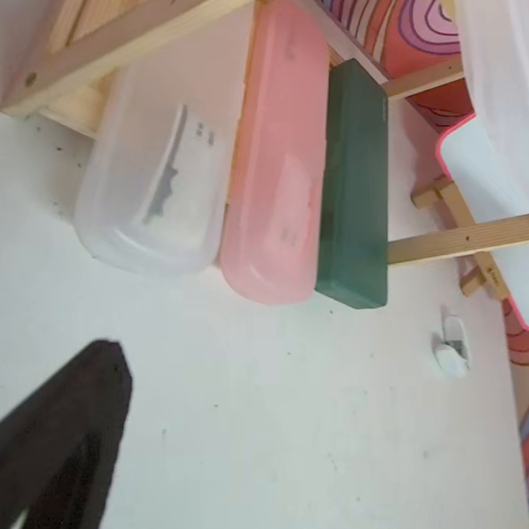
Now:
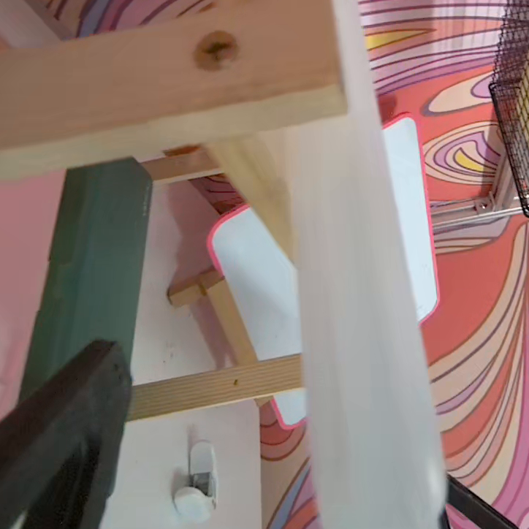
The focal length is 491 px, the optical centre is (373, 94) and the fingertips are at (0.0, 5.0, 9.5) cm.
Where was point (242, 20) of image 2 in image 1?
out of view
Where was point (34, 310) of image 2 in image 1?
[322, 169]
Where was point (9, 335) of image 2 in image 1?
[310, 180]
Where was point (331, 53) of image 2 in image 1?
out of view
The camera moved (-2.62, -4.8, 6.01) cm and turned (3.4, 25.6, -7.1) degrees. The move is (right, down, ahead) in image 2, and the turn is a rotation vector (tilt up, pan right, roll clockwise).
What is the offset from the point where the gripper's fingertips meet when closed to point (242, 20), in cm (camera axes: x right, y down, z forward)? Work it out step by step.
Match in image 1: out of view, so can't triangulate
Depth ≈ 8.0 cm
Right of the camera = (x - centre x) · depth / focal length = (242 - 373) · 8.0 / 491 = -2.1 cm
Down from the camera = (y - centre y) · depth / focal length = (20 - 94) · 8.0 / 491 = -1.2 cm
Offset = (right, down, depth) - fingertips = (-2.1, -1.2, 8.0) - (0.0, 5.0, 9.5) = (-2.1, -6.2, -1.5) cm
Is that point where the fingertips would close? no
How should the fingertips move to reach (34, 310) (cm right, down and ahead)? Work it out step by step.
Match in image 1: (322, 169)
Lens distortion: small
Without the rotation = (322, 169) rotated by (-3.4, -25.6, 7.1) degrees = (56, 192)
Disparity in y = 192 - 310 = -118 px
Pixels from centre = 192 - 94 = 98 px
Depth = (focal length · move down - pixels from centre · move ahead) / disparity = (491 · (-4.8) - 98 · 6.01) / (-118) = (-2356.8 - 588.98) / (-118) = -2945.78 / (-118) = 25.0 cm
Right of the camera ≈ -17.3 cm
Down from the camera ≈ 10.3 cm
Offset = (right, down, depth) - fingertips = (-17.3, 10.3, 25.0) - (0.0, 5.0, 9.5) = (-17.3, 5.3, 15.5) cm
Is that point where the fingertips would close? no
